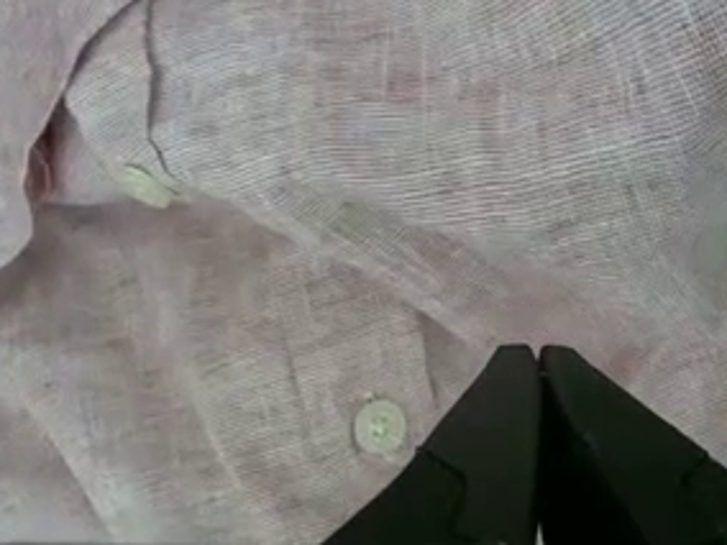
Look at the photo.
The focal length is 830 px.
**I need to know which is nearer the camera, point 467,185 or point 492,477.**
point 492,477

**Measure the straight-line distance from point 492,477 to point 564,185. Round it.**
5 centimeters

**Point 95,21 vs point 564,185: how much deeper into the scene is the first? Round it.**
4 centimeters

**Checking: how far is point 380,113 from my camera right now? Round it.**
12 centimeters

